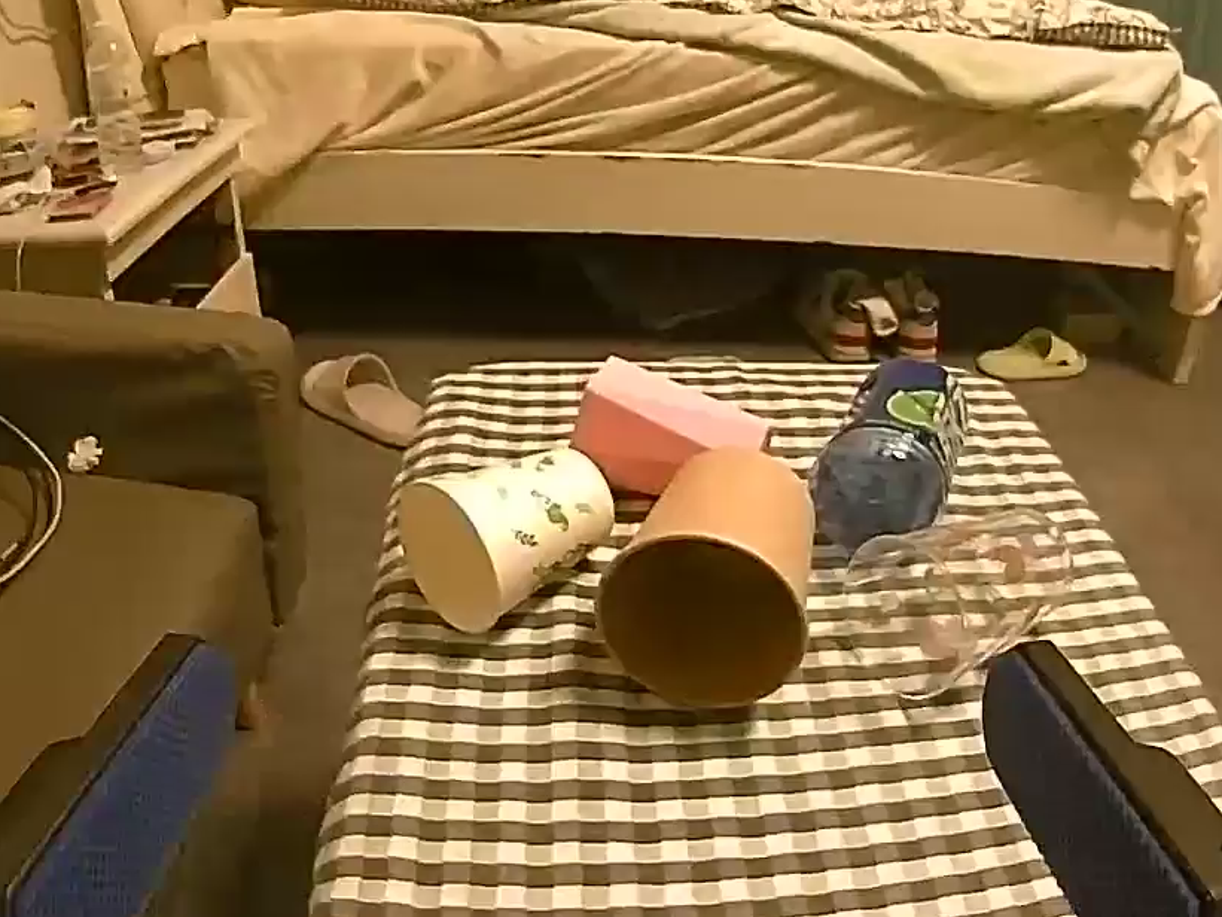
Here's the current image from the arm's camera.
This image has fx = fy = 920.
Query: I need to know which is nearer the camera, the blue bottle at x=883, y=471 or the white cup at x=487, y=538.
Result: The white cup is closest.
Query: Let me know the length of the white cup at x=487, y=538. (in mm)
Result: I make the white cup at x=487, y=538 about 95 millimetres.
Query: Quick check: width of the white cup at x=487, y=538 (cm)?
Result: I'd say 5.8 centimetres.
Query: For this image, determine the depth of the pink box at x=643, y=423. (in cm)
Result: About 46.4 centimetres from the camera.
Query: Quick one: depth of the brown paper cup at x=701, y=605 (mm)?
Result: 383 millimetres or so.
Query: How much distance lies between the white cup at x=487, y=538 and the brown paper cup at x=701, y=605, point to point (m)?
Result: About 0.096 metres.
